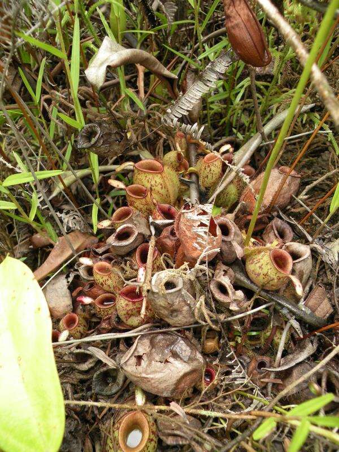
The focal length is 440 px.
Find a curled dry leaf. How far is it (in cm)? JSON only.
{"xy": [122, 59], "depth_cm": 45.7}
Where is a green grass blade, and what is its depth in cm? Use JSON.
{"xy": [75, 55], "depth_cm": 49.3}
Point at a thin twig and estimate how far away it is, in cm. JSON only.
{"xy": [156, 331], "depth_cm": 48.9}
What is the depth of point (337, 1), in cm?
30.7
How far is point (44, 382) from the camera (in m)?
0.367
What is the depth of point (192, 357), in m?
0.474
